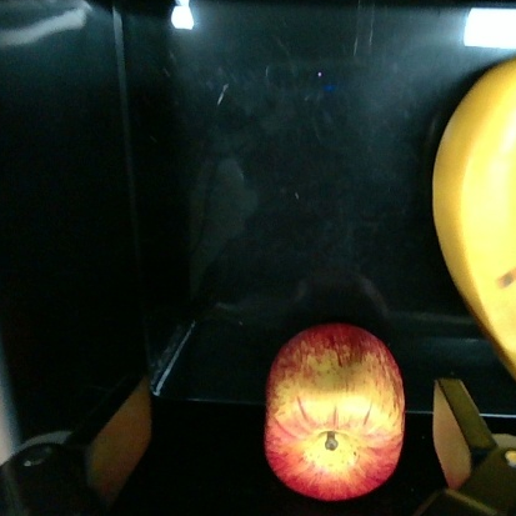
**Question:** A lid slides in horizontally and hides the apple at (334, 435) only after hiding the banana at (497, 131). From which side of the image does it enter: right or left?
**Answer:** right

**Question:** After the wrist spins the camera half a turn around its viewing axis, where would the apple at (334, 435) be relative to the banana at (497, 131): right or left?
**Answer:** right

